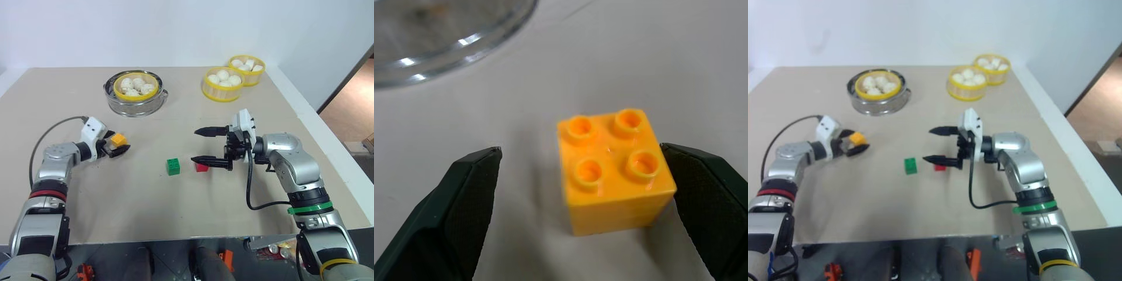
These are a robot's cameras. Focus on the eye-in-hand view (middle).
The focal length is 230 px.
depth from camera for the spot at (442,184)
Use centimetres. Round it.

~7 cm

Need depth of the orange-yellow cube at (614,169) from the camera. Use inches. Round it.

~3 in

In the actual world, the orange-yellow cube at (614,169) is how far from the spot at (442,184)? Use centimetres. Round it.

~5 cm

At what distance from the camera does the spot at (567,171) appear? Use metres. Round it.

~0.08 m

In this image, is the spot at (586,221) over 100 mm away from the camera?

no

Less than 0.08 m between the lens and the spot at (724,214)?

yes

